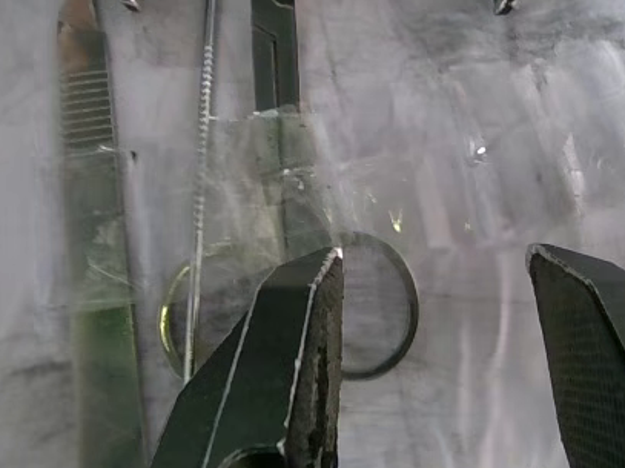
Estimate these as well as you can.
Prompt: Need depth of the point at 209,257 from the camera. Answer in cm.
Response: That's 11.2 centimeters.

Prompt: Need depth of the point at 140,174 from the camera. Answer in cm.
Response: That's 11.6 centimeters.

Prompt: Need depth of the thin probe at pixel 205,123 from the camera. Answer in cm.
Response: That's 11.8 centimeters.

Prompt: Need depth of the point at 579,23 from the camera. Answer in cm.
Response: That's 11.9 centimeters.

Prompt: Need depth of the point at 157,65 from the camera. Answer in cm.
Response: That's 12.1 centimeters.

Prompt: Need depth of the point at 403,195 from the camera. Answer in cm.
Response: That's 11.3 centimeters.

